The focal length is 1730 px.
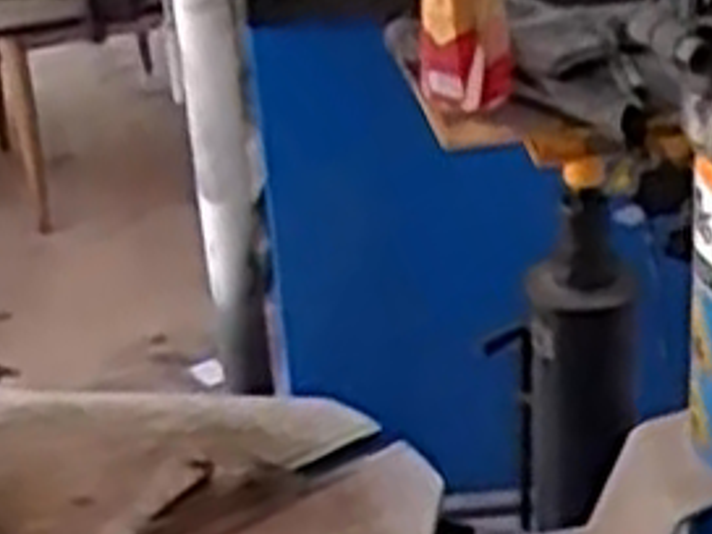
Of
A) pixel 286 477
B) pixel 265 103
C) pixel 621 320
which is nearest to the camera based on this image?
pixel 286 477

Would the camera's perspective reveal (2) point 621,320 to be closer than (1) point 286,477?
No

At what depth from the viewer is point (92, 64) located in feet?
8.64

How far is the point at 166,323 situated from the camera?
2.43 metres

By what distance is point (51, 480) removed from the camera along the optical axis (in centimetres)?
125.6

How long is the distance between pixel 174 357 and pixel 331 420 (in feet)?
3.95

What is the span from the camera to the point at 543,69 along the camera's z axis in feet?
4.59

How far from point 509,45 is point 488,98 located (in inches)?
1.85

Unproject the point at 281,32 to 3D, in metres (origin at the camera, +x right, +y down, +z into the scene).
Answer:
(-0.080, -0.253, 1.881)

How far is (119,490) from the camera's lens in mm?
1242

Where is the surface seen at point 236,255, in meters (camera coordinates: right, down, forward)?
(-0.125, -0.013, 1.849)

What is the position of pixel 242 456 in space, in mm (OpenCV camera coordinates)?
(-80, 135, 1244)

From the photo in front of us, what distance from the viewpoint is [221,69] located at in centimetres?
177.0

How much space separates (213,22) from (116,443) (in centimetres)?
56.9

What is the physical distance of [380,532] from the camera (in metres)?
1.18

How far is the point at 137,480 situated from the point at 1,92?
1758mm

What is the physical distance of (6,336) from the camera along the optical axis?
8.242 feet

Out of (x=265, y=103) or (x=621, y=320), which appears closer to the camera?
(x=621, y=320)

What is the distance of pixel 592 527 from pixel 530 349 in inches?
12.36

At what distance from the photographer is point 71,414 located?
1.31 m

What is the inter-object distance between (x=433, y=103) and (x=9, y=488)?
1.402 feet

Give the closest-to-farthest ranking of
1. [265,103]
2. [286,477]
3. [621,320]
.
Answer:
[286,477] < [621,320] < [265,103]
